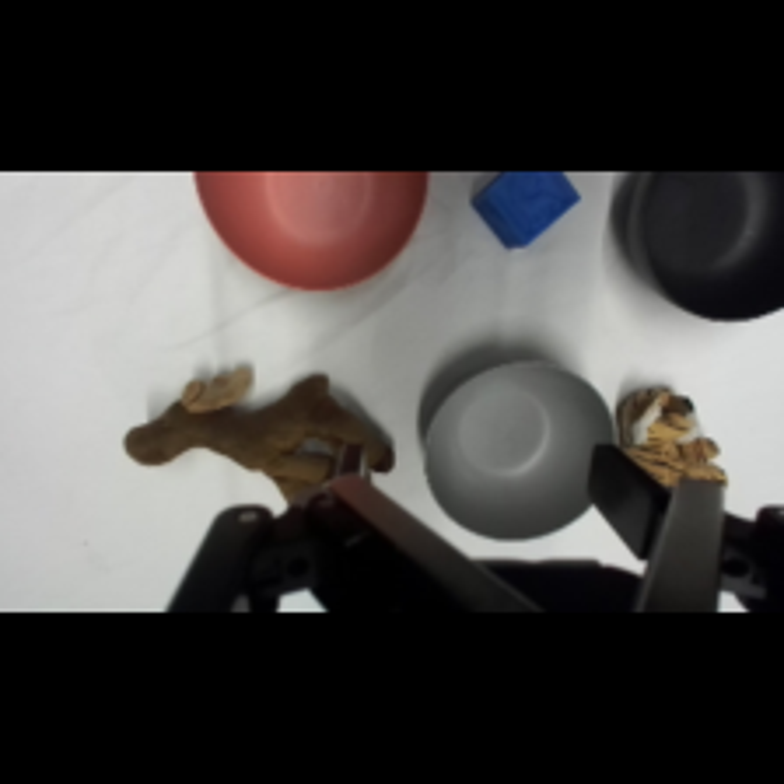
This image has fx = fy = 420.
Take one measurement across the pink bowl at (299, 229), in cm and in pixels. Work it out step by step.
True size ≈ 14.9 cm
Opposite edges: (218, 231), (411, 231)
Apparent size = 411 - 218 = 193 px
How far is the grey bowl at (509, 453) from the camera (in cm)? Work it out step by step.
True size ≈ 16.5 cm
Opposite edges: (519, 365), (519, 537)
Apparent size = 537 - 365 = 172 px
Distance = focal length · true size / apparent size = 420 · 16.5 / 172 = 40.3 cm
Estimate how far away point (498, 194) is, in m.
0.331
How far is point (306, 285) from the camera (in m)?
0.336
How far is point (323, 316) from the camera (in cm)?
39.5
